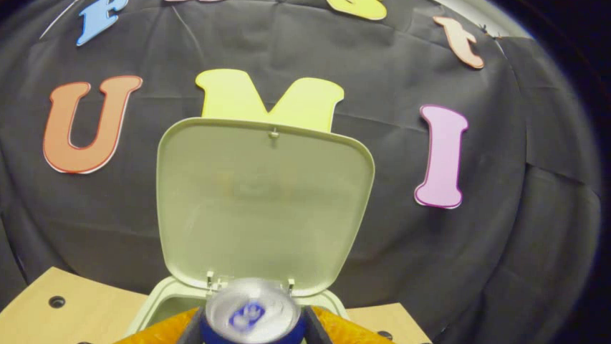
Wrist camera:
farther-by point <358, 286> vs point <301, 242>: 34 cm
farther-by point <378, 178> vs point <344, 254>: 31 cm
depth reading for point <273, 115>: 49 cm
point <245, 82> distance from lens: 48 cm
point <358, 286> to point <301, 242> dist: 46 cm
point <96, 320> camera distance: 24 cm
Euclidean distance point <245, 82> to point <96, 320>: 73 cm
